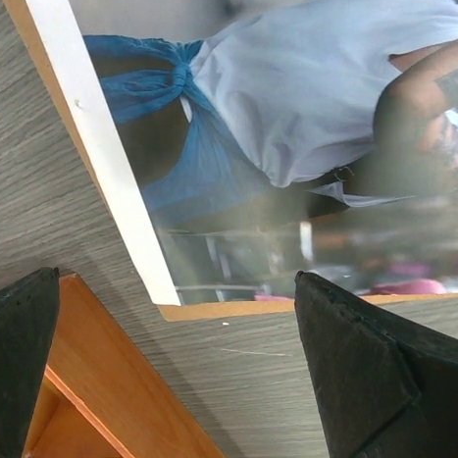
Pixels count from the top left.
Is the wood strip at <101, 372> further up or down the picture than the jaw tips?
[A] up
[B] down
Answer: B
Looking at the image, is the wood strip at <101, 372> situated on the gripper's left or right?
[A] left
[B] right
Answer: A
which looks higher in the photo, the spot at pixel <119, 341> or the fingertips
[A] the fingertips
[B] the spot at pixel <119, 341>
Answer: A
